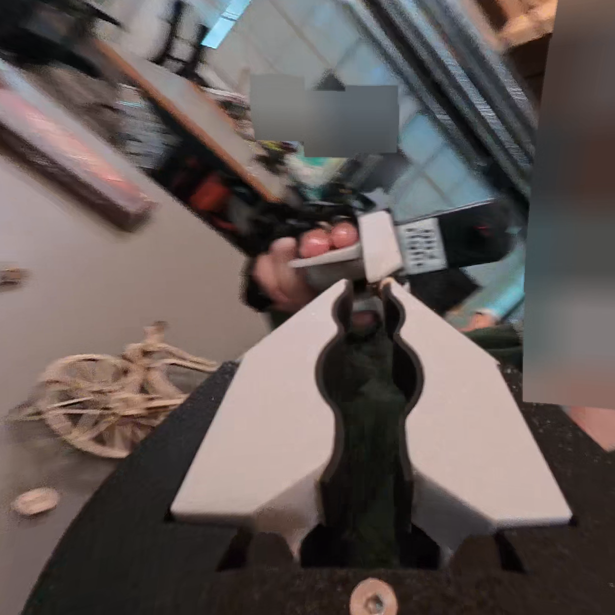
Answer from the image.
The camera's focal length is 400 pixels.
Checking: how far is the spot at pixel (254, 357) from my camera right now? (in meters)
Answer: 0.100m
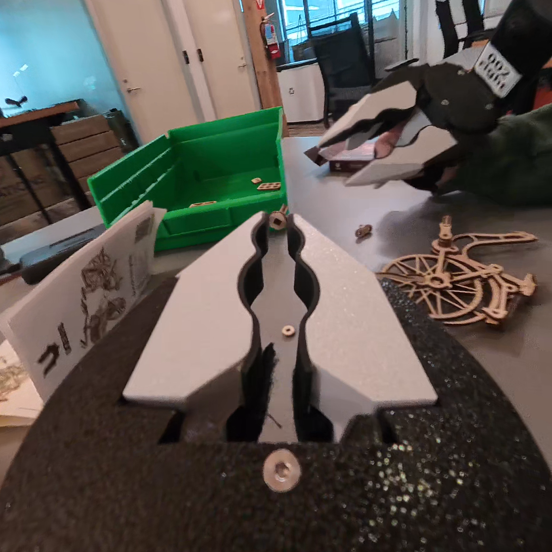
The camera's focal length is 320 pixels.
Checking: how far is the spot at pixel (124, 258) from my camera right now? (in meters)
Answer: 0.272m
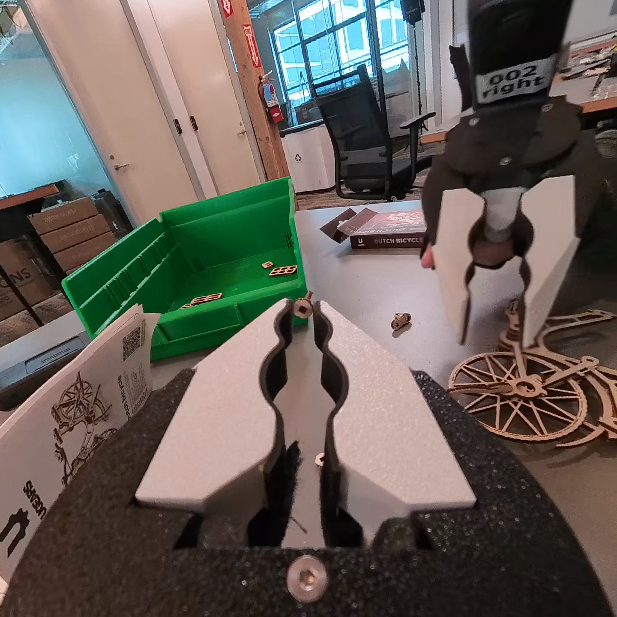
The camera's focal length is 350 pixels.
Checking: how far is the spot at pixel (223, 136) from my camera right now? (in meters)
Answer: 4.794m
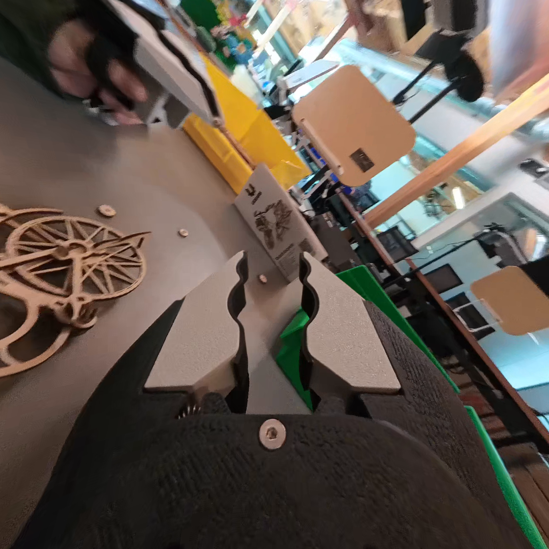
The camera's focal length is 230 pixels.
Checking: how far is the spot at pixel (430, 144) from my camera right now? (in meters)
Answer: 4.398m
